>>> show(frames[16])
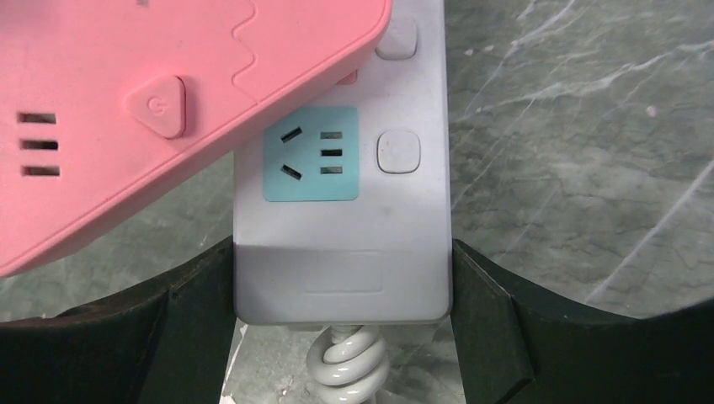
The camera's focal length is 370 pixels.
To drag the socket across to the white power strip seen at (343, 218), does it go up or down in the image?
down
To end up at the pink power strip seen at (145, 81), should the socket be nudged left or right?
left
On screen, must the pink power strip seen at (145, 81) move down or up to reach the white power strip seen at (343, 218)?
down
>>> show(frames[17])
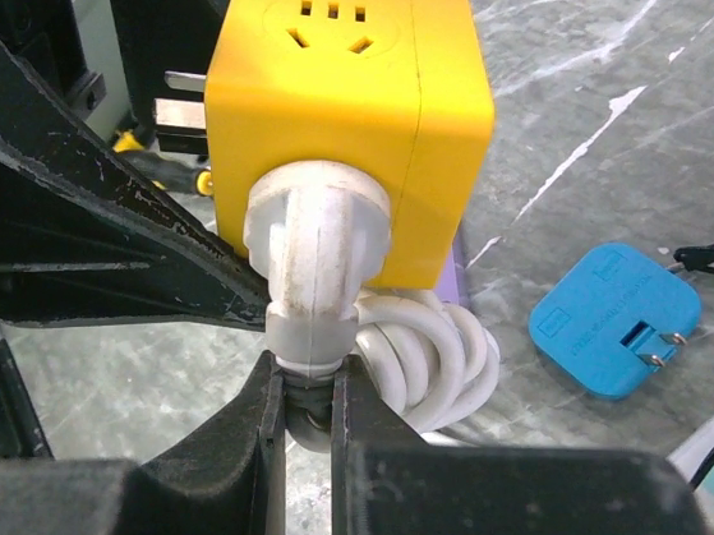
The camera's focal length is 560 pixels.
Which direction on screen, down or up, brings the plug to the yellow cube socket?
up
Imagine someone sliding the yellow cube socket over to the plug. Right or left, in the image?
right
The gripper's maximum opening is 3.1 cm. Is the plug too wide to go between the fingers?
Yep
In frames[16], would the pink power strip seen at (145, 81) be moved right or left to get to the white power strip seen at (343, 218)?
right
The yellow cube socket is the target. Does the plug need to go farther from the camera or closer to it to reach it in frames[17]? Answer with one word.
closer
